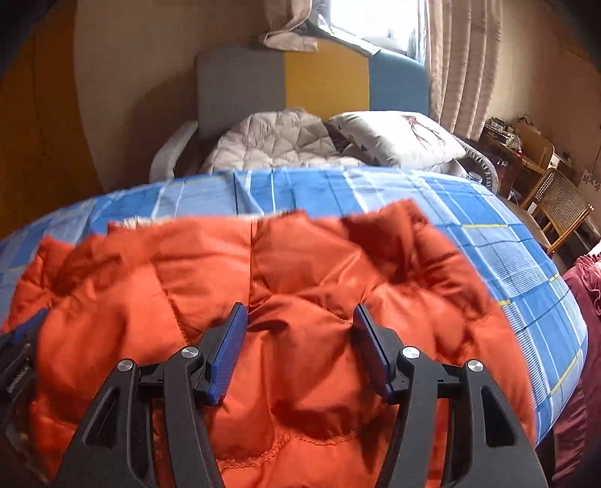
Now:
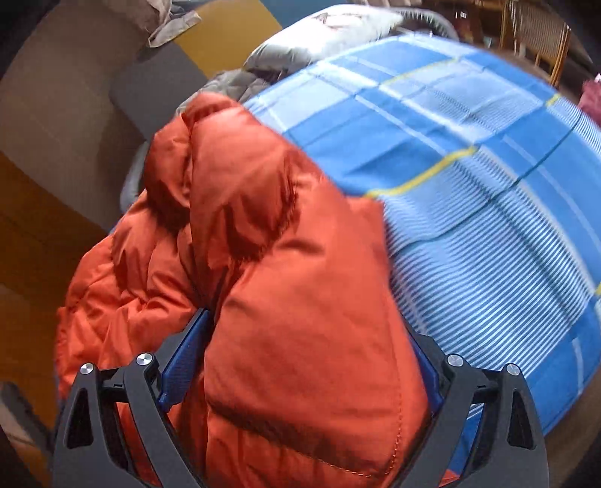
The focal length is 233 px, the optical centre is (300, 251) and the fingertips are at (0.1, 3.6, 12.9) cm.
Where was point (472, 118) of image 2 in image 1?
[509, 279]
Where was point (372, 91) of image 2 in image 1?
[458, 229]
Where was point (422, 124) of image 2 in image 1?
[486, 274]
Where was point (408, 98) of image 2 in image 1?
[478, 248]
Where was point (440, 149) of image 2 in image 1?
[494, 294]
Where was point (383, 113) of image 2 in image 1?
[465, 253]
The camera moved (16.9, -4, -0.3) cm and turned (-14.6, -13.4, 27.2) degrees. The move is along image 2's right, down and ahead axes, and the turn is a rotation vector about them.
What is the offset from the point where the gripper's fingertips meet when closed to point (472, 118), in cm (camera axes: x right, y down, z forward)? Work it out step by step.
Match in image 1: (509, 279)
Lens distortion: too large to triangulate
Estimated depth ≈ 14.9 cm
Right of the camera ≈ 16.5 cm
Down from the camera ≈ -12.7 cm
From the fingertips = (right, down, depth) − fingertips = (16.5, -12.7, 14.9) − (0.1, 3.6, 12.9) = (16.4, -16.3, 2.0) cm
Between the fingers? no
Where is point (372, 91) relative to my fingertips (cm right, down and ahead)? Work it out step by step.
Match in image 1: (458, 229)
Lens distortion: too large to triangulate
Estimated depth ≈ 22.1 cm
Right of the camera ≈ 8.7 cm
Down from the camera ≈ -19.3 cm
From the fingertips = (right, down, depth) − fingertips = (8.7, -19.3, 22.1) − (0.1, 3.6, 12.9) = (8.6, -22.9, 9.2) cm
Between the fingers? no
